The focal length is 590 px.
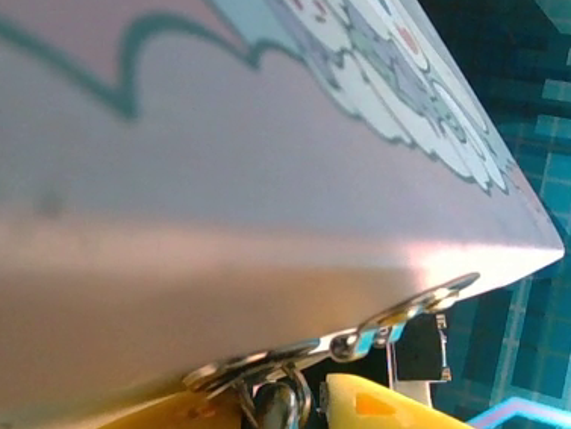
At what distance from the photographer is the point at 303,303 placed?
6.5 cm

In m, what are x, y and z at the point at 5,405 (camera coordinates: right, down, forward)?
(-0.024, 0.016, 0.050)

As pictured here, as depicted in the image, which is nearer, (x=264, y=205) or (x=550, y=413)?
(x=264, y=205)

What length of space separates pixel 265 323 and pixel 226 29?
31 millimetres

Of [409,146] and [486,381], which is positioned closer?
[409,146]

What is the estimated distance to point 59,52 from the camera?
0.041m

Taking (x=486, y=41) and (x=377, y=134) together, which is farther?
(x=486, y=41)

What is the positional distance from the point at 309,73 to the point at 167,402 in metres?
0.045

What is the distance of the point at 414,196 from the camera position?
3.08 inches

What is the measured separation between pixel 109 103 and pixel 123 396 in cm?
3.8

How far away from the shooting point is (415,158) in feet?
0.283

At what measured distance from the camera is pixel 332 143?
0.066 metres

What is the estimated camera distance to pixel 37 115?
0.124 ft

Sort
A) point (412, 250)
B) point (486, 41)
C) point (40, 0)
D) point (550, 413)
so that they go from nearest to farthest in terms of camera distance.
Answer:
point (40, 0)
point (412, 250)
point (550, 413)
point (486, 41)

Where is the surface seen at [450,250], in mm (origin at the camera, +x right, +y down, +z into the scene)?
(23, 5, 82)

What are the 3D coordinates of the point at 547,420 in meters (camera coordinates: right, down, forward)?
(0.278, 0.219, 0.635)

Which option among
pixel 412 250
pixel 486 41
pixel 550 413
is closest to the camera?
pixel 412 250

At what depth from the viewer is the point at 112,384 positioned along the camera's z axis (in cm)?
5.8

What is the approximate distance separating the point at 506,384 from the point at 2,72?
0.693 m

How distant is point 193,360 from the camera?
6.3 cm

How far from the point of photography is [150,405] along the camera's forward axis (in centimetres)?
7.4

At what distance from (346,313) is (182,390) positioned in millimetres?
23

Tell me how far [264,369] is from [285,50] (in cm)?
3.9
